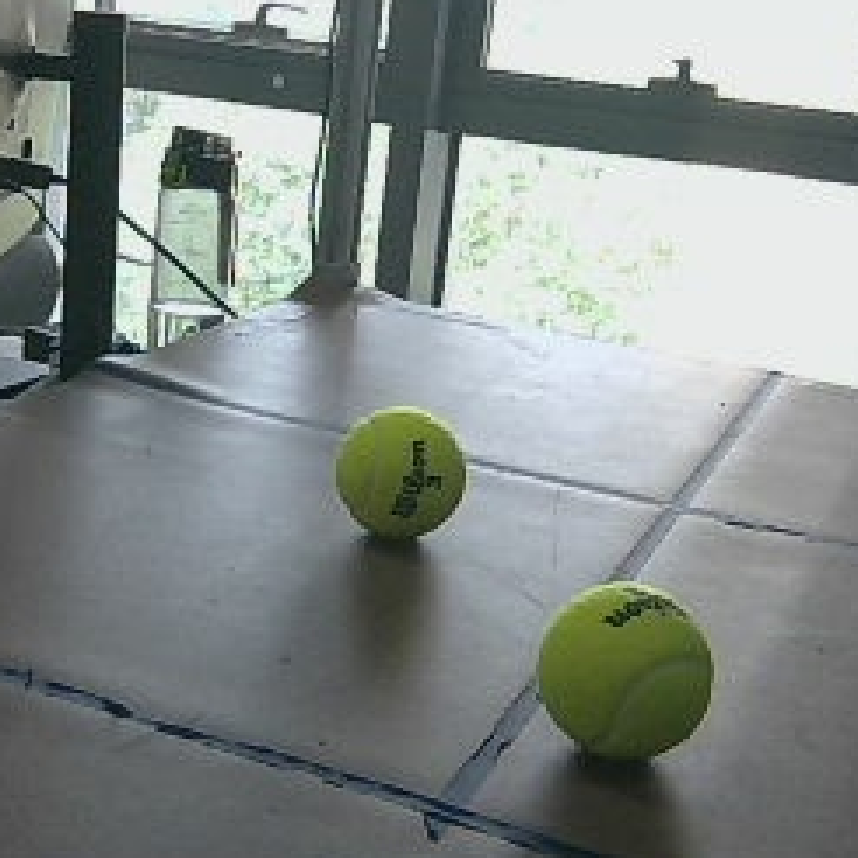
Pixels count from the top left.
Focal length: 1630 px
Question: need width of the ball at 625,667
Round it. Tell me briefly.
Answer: The ball at 625,667 is roughly 7 cm across.

